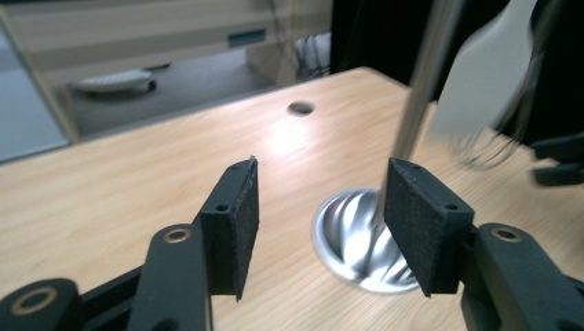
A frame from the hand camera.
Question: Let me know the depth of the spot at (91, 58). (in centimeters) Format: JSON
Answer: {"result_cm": 121.0}

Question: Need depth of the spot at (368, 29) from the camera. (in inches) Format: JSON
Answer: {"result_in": 53.1}

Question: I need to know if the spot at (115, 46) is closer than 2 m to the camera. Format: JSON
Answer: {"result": true}

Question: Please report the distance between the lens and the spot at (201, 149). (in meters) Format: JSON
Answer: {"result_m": 0.467}

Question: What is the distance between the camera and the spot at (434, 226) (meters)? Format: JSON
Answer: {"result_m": 0.072}

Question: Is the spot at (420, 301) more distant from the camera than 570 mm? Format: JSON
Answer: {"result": false}

